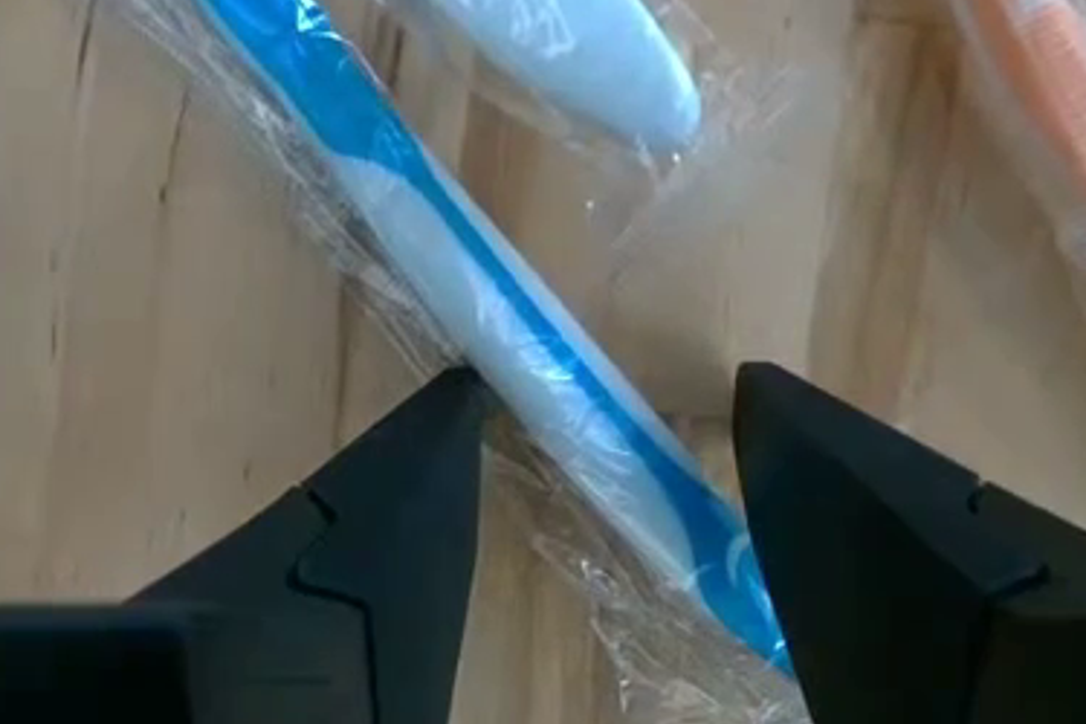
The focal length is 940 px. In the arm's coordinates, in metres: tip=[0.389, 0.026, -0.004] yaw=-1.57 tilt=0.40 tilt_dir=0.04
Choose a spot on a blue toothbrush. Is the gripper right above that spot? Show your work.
Blue toothbrush: at (603, 435)
Spot straight below the gripper: (625, 396)
Gap right in the image ≈ -0.003 m
Gap up in the image ≈ -0.004 m
Image right, in the arm's axes = (cos(yaw), sin(yaw)) = (cos(-1.57), sin(-1.57)) = (0.001, -1.000)
Image up, in the arm's axes = (-sin(yaw), cos(yaw)) = (1.000, 0.001)
Move = gap right * image right + gap up * image up = -0.003 * (0.001, -1.000) + (-0.004) * (1.000, 0.001) = (-0.004, 0.003) m
New position = tip + move = (0.389, 0.026) + (-0.004, 0.003) = (0.385, 0.029) m
Length of the move = sqrt((-0.004)^2 + 0.003^2) = 0.005 m
Lined up (within 0.02 m)? 0.005 < 0.02, so yes
